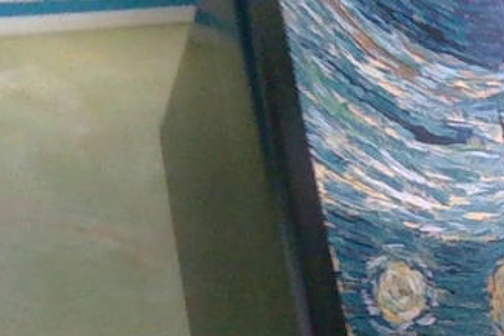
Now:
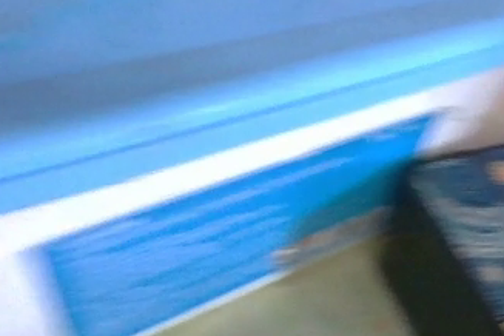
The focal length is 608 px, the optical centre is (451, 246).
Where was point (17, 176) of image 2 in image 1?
out of view
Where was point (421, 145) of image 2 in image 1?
out of view
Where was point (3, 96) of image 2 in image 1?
out of view
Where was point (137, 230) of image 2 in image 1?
out of view
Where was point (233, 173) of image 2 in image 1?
out of view
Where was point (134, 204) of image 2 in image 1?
out of view
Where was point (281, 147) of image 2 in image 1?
out of view
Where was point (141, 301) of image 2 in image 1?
out of view
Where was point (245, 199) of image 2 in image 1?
out of view
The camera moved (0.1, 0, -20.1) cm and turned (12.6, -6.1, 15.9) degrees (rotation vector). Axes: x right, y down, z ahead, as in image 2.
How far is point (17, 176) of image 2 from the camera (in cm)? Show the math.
In image 1: out of view, so can't triangulate
Depth by eye ≈ 14.5 cm
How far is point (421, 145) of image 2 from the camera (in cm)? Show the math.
In image 1: out of view, so can't triangulate
Depth by eye ≈ 31.6 cm
